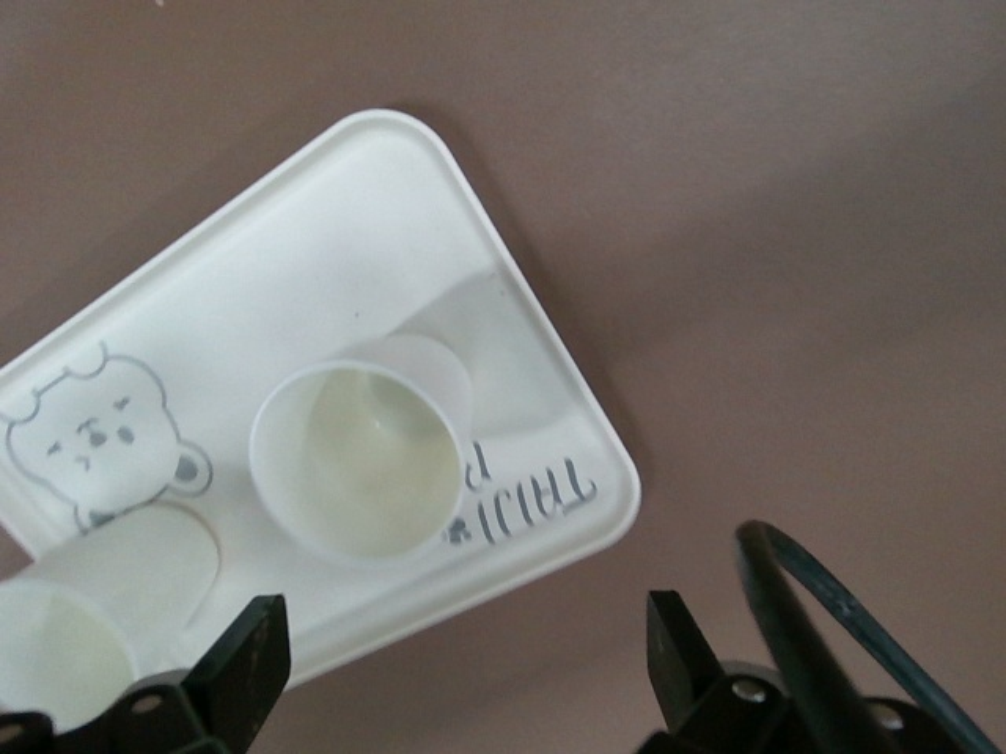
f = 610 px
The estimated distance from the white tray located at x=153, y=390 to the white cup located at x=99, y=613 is 10.7 centimeters.
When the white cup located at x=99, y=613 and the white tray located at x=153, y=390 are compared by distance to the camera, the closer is the white cup.
